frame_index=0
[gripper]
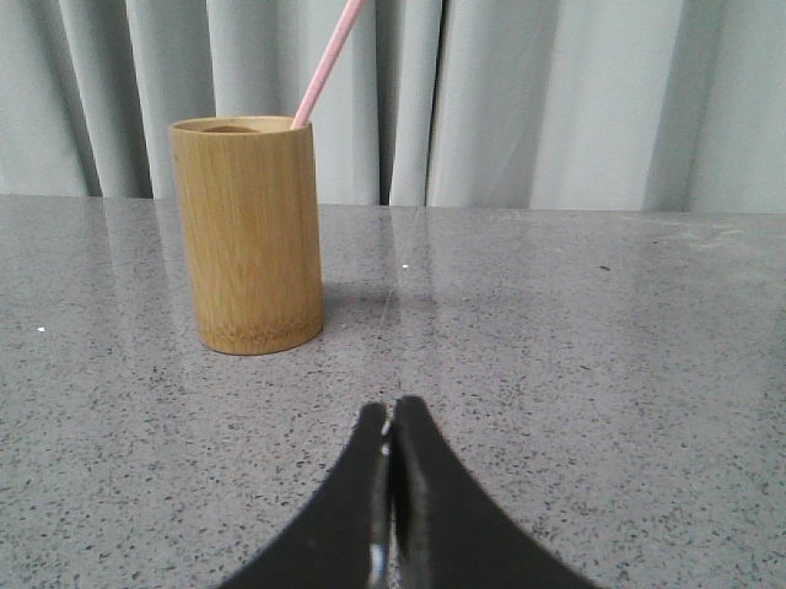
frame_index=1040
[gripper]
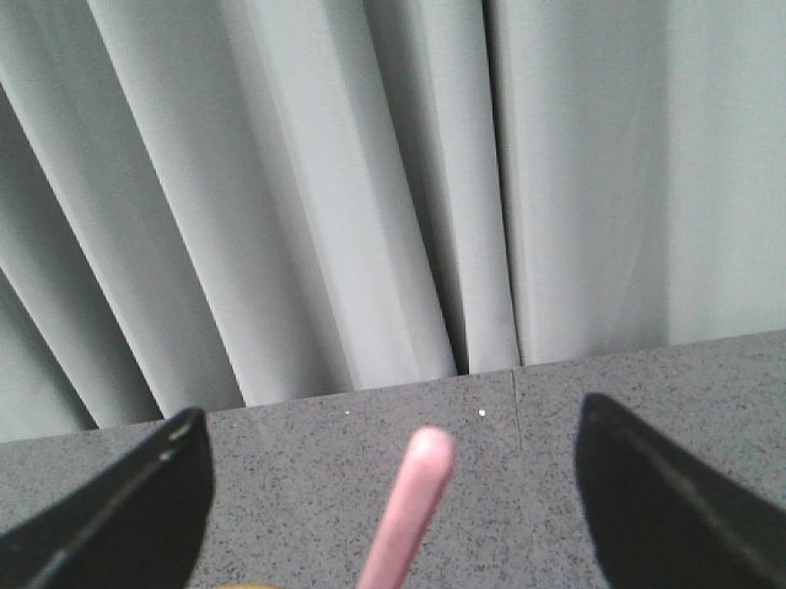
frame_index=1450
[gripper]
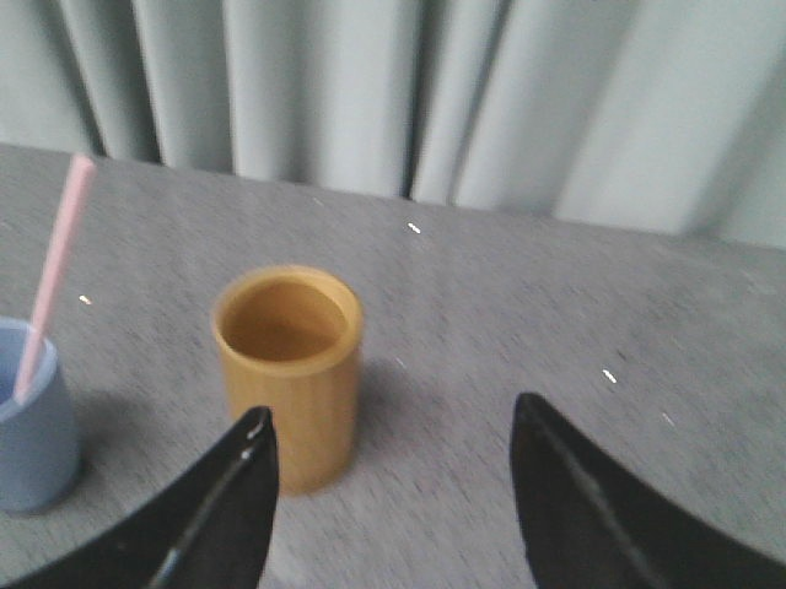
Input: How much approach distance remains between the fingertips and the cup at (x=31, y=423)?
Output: 0.168 m
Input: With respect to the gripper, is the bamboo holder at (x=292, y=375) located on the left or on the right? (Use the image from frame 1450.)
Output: left
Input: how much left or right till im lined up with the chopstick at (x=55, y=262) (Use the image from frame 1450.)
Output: left: 0.171 m
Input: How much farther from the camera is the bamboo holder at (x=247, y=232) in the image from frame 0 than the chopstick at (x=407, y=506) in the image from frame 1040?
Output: 0.217 m
